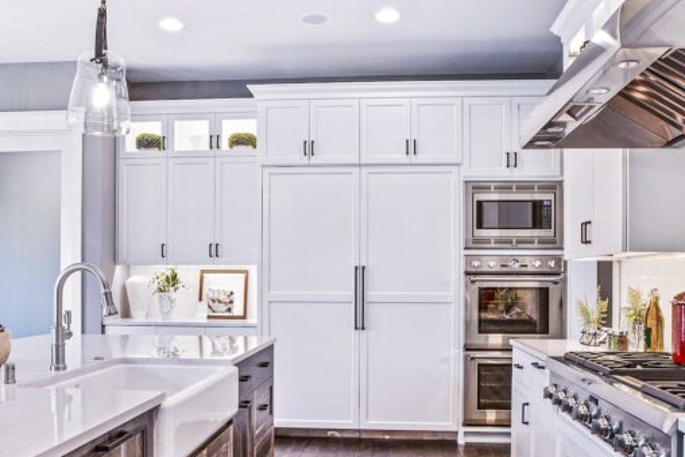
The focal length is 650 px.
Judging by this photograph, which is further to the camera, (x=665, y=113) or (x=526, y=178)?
(x=526, y=178)

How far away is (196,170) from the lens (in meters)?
5.17

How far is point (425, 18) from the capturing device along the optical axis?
14.2 ft

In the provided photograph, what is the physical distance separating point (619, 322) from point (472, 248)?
1379mm

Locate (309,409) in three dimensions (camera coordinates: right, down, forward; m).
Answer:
(-0.24, 1.34, 4.67)

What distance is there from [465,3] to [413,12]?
336mm

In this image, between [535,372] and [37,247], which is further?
[37,247]

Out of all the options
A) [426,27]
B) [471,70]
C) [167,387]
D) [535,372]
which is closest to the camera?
[167,387]

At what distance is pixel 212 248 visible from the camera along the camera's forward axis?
5.11m

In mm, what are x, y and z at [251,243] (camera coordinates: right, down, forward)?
(-711, 132, 5098)

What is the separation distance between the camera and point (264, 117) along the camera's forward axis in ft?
16.1

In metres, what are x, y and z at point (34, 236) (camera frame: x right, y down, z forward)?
(-2.46, 0.08, 5.22)

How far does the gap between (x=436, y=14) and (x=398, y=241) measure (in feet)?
5.00

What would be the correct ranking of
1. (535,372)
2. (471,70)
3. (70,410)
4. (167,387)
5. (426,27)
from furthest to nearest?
(471,70)
(426,27)
(535,372)
(167,387)
(70,410)

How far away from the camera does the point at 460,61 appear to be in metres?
5.12

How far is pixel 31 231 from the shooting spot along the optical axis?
5.23 m

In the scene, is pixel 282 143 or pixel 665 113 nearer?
pixel 665 113

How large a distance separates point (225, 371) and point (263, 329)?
2460 millimetres

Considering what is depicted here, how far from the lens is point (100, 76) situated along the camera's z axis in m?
2.75

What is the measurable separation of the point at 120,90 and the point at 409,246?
2467 millimetres

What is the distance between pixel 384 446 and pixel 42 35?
3764 mm

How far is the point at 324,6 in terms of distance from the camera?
4.15 meters

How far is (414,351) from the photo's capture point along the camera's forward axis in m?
4.63
